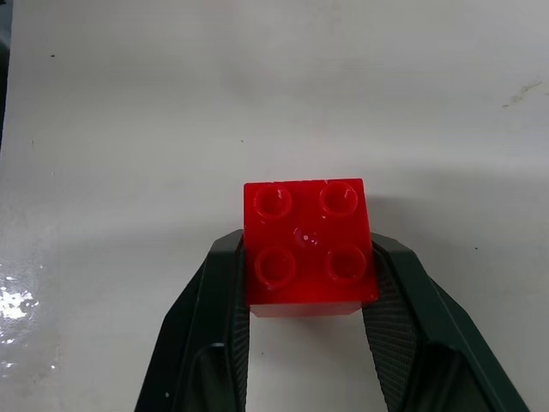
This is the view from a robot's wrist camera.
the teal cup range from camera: not in the image
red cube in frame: true
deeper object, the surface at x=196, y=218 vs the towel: not in frame
